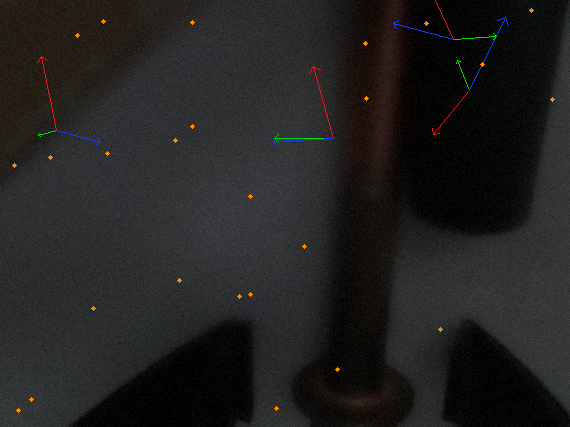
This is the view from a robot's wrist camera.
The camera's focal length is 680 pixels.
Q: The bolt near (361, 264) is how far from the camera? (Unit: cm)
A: 12.1
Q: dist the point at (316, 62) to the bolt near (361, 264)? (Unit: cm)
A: 3.6
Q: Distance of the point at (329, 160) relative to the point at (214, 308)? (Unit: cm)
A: 3.6
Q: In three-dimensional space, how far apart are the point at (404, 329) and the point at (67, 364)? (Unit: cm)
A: 6.7
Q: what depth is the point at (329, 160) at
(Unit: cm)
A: 12.1
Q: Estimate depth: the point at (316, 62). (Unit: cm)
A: 11.5
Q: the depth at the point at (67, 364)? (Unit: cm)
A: 13.5
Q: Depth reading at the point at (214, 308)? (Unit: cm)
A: 13.0
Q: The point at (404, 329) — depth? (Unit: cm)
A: 13.3
